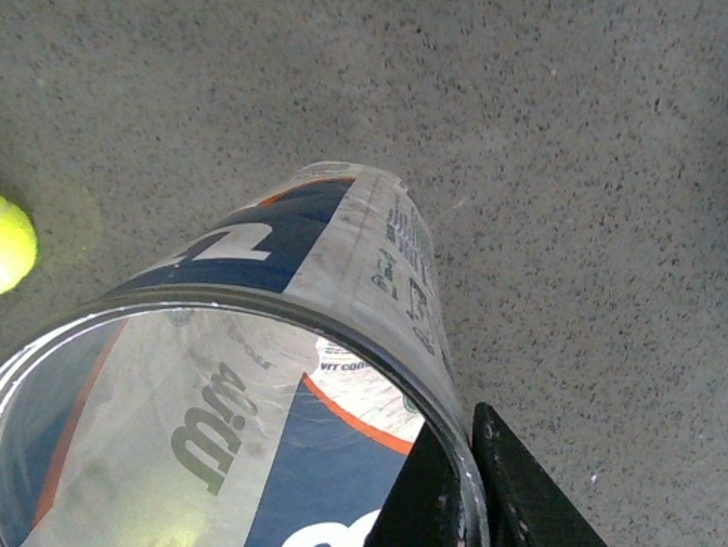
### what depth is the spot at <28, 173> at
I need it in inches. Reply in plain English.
Roughly 15.3 inches from the viewpoint.

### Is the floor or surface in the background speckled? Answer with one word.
Yes

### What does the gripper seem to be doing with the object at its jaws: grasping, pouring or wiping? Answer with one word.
Grasping

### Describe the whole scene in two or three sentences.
A clear cylindrical container with a white, navy blue and orange printed label fills the lower left of the view, with its open rim towards the camera and dark gripper jaws at its edge. Behind it is a grey surface covered in dark speckles. Part of a bright yellow-green tennis ball shows at the left edge.

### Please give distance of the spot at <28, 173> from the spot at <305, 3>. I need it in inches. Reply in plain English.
It's about 8.2 inches.

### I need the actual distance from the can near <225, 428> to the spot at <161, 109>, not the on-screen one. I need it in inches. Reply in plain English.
approx 10.8 inches

